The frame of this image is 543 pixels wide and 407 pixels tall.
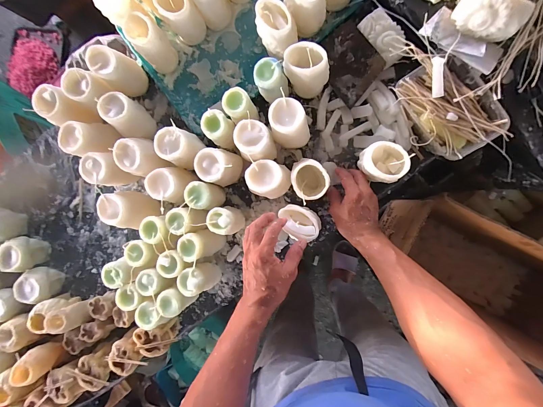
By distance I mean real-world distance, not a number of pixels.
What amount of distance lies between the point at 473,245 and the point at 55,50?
2.195 meters

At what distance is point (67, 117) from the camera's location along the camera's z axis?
525 millimetres

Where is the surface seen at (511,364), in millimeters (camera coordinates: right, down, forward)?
(255, 171, 280)

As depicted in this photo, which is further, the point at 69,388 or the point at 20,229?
the point at 20,229

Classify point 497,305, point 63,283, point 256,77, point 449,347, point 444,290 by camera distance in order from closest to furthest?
point 449,347, point 444,290, point 256,77, point 63,283, point 497,305

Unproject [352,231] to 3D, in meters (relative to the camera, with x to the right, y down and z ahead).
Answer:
(0.142, 0.049, 0.462)

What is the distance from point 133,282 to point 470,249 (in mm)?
904

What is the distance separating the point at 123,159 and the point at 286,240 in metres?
0.353

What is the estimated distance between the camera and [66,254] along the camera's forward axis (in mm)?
638

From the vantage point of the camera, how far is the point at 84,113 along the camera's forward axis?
21.40 inches

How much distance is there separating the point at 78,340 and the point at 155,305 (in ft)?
0.774

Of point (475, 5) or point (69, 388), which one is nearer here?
point (475, 5)

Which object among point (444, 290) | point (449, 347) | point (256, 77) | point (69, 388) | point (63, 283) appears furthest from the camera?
point (63, 283)

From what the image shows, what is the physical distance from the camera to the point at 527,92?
44.3 centimetres

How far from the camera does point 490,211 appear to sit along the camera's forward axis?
104.6cm

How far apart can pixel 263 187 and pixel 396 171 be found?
232mm

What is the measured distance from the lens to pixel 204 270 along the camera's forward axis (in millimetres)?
508

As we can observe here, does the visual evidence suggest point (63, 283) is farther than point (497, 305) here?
No

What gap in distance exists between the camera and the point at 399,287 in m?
0.389

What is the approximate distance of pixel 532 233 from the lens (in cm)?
103.1

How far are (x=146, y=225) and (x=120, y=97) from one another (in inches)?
9.81

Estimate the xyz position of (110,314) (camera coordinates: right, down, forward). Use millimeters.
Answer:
(-342, 236, 561)

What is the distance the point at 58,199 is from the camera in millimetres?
643
